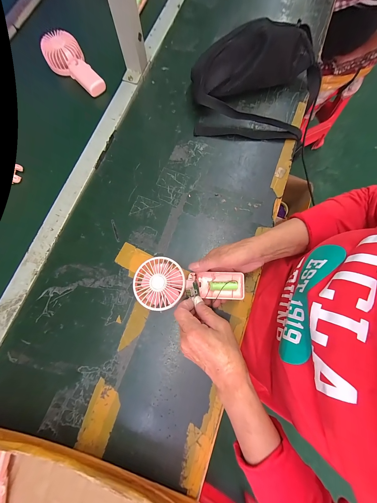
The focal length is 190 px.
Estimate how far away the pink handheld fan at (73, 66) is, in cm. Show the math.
Endpoints: (49, 31), (94, 97)
True span ≈ 18.9 cm
Span in pixels = √((94 − 49)² + (97 − 31)²) = 80 px
Distance = focal length × true span / span in pixels = 190 × 18.9 / 80 = 44.9 cm
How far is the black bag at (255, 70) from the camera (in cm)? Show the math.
Endpoints: (190, 79), (320, 79)
True span ≈ 28.1 cm
Span in pixels = 320 − 190 = 130 px
Distance = focal length × true span / span in pixels = 190 × 28.1 / 130 = 41.1 cm
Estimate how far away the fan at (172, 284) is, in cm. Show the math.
Endpoints: (132, 284), (244, 284)
True span ≈ 19.1 cm
Span in pixels = 244 − 132 = 112 px
Distance = focal length × true span / span in pixels = 190 × 19.1 / 112 = 32.4 cm
